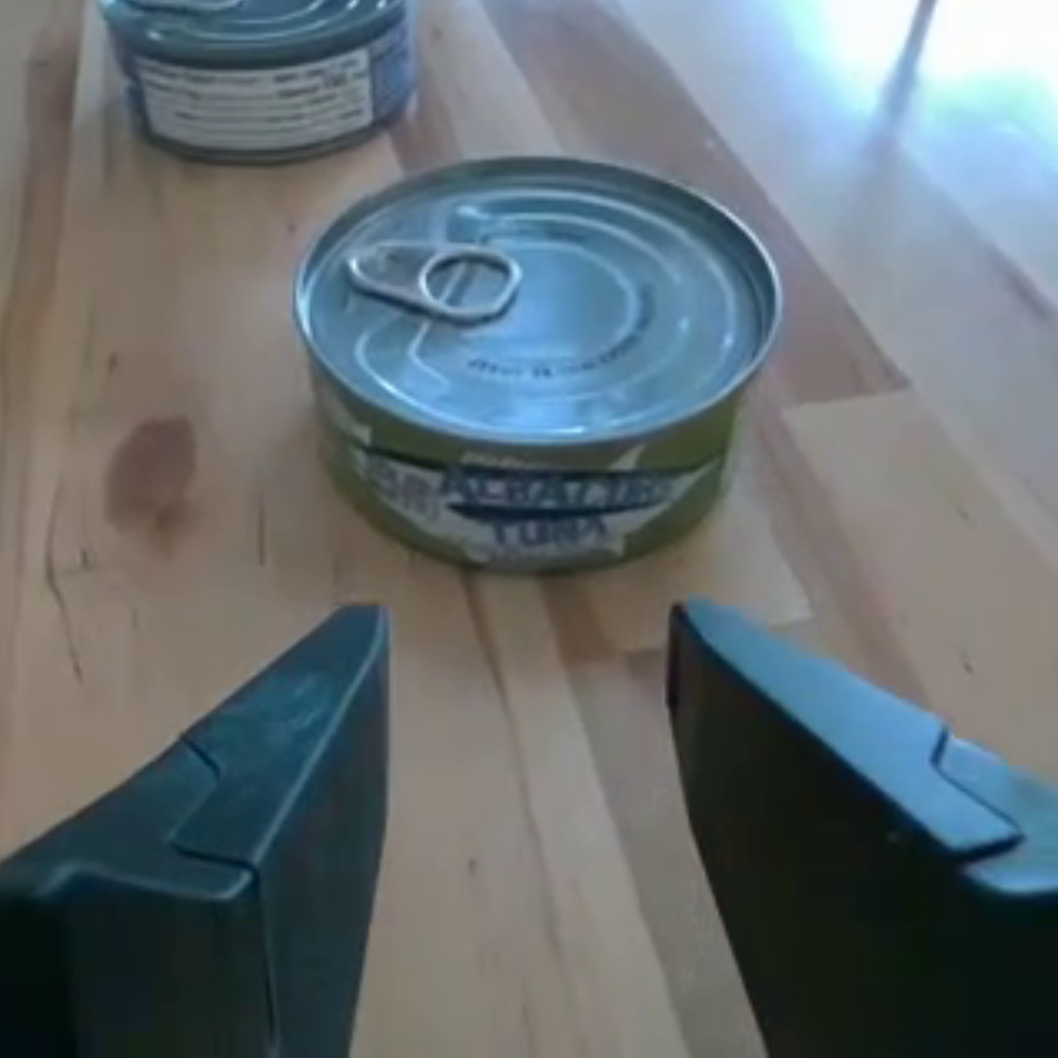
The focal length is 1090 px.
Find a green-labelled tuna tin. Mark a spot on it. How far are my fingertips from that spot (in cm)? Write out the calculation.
Where the fingertips would meet: at (552, 650), depth ≈ 10.9 cm
Green-labelled tuna tin: at (537, 297), depth ≈ 19.6 cm
Forward = object depth - fingertip depth = 19.6 - 10.9 = 8.7 cm
Right of the fingertips ≈ 0.6 cm
Down from the fingertips ≈ -4.9 cm
Distance = √(forward² + right² + down²) = √(8.7² + 0.6² + (-4.9)²) = 10.0 cm
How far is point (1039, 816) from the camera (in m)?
0.065
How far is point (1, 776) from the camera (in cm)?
16.3
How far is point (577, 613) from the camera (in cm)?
18.3
